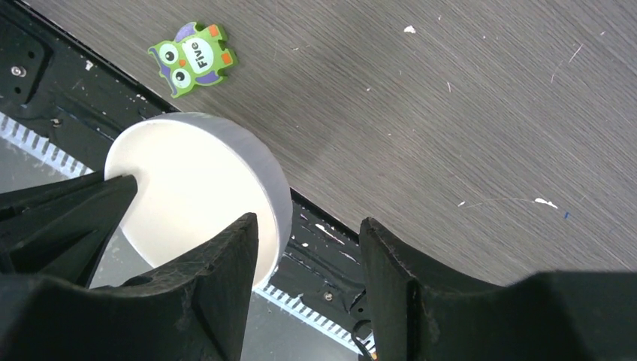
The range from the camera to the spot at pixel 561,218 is 0.35 meters.
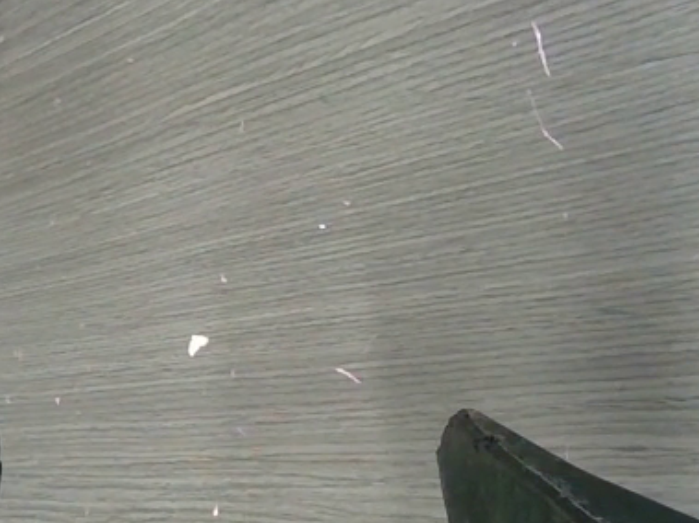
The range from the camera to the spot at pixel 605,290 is 0.23 meters.
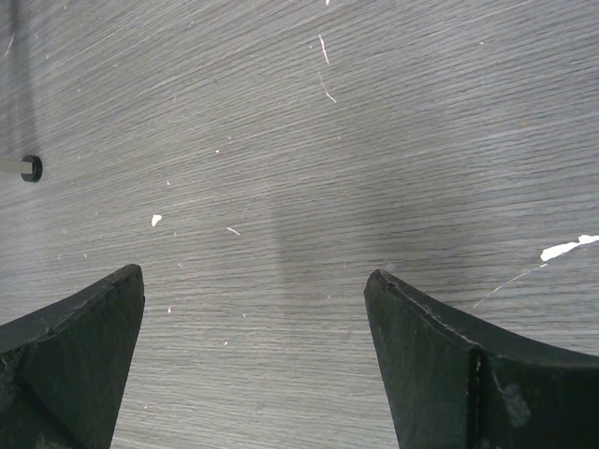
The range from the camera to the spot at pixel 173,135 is 0.26 meters.
